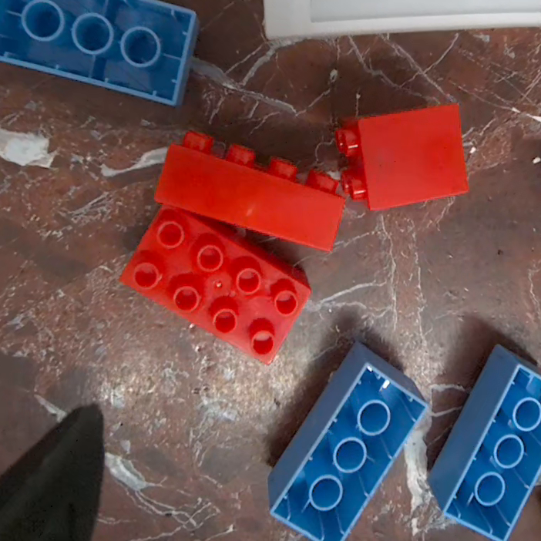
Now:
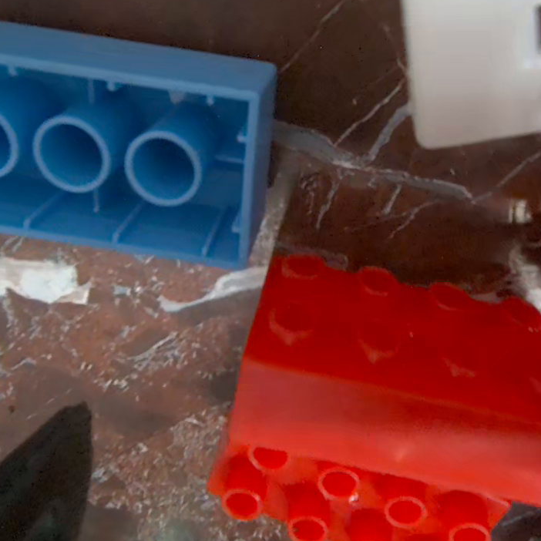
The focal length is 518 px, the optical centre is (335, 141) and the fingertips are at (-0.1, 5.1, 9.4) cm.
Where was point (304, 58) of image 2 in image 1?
[213, 25]
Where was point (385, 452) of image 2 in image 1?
[242, 210]
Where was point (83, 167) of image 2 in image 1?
[96, 42]
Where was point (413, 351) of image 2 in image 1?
[262, 162]
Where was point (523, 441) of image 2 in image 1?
[316, 199]
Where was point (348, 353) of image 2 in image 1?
[226, 155]
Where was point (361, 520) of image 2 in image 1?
[220, 291]
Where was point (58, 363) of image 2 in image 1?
[14, 215]
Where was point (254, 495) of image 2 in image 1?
[155, 269]
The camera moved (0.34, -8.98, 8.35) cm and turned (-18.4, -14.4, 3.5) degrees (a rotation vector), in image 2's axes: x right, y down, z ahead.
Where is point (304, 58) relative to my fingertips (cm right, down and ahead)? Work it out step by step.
Same point in image 1: (213, 25)
Lens distortion: small
With the camera's turn undone = (213, 25) rotated by (18.4, 14.4, -3.5) degrees = (326, -159)
Shift in y = -159 − 58 = -217 px
Pixels from centre = -159 − 141 = -300 px
Depth = (focal length × move down − pixels from centre × move ahead) ÷ shift = (518 × (-8.98) − (-300) × 8.35) ÷ (-217) = (-4651.64 − (-2505)) ÷ (-217) = -2146.64 ÷ (-217) = 9.9 cm
Right of the camera = (x − centre x) × depth ÷ focal length = (304 − 335) × 9.9 ÷ 518 = -0.6 cm
Down from the camera = (y − centre y) × depth ÷ focal length = (58 − 141) × 9.9 ÷ 518 = -1.6 cm
From the fingertips = (right, down, depth) − fingertips = (-0.6, -1.6, 9.9) − (-0.1, 5.1, 9.4) = (-0.5, -6.7, 0.5) cm
Between the fingers? no
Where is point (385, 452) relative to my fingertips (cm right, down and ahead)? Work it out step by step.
Same point in image 1: (242, 210)
Lens distortion: small
With the camera's turn undone = (242, 210) rotated by (18.4, 14.4, -3.5) degrees = (373, 43)
Shift in y = 43 − 452 = -409 px
Pixels from centre = 43 − 141 = -98 px
Depth = (focal length × move down − pixels from centre × move ahead) ÷ shift = (518 × (-8.98) − (-98) × 8.35) ÷ (-409) = (-4651.64 − (-818.3)) ÷ (-409) = -3833.34 ÷ (-409) = 9.4 cm
Right of the camera ≈ 0.9 cm
Down from the camera ≈ 5.3 cm
From the fingertips = (right, down, depth) − fingertips = (0.9, 5.3, 9.4) − (-0.1, 5.1, 9.4) = (1.0, 0.2, 0.0) cm
Between the fingers? yes
